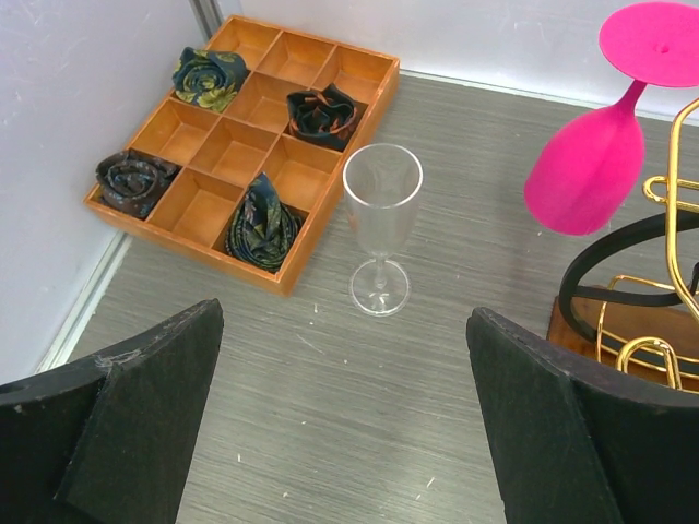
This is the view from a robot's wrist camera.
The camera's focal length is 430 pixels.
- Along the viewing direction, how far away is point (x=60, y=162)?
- ~46.9 centimeters.
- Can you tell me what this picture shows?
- A gripper's two dark jaws reach over a grey wood-look surface with a compartmented tray of rolled-up cloths, a clear stemmed glass, and a bright pink glass hanging upside down from a gold rack.
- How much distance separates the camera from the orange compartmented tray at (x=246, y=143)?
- ~56.4 centimeters.
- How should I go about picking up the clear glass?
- Grip it gently around the bowl or stem and keep it upright as you lift.
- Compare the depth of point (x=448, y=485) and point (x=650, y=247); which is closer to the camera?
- Point (x=448, y=485).
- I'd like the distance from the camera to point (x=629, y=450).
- ~6.5 centimeters.
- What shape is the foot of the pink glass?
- A flat, round disc.
